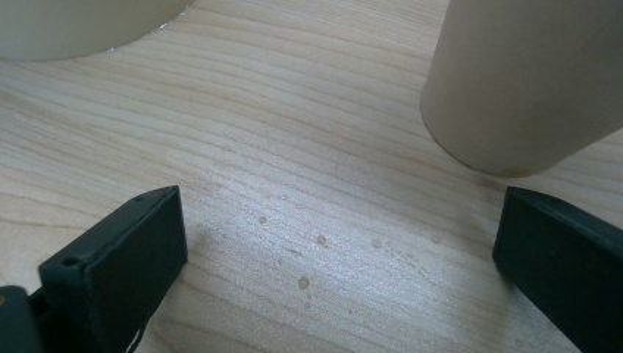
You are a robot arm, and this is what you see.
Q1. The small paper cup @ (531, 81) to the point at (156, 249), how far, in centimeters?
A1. 9.2 centimeters

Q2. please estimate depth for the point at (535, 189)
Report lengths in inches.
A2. 4.3 inches

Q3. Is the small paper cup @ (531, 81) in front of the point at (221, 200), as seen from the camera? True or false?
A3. true

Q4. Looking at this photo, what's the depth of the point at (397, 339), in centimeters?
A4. 8.9 centimeters

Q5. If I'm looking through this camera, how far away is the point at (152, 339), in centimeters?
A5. 9.0 centimeters

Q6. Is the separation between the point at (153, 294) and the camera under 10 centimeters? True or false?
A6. true

